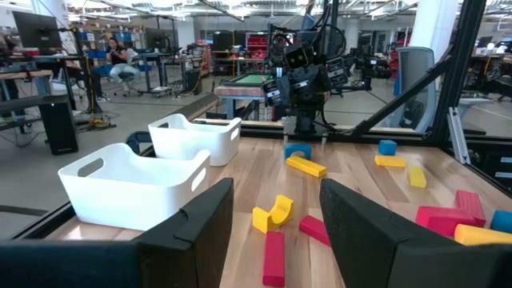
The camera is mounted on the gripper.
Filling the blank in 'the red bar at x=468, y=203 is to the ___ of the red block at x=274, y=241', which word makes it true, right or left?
Right
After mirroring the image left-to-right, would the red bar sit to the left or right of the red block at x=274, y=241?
Left
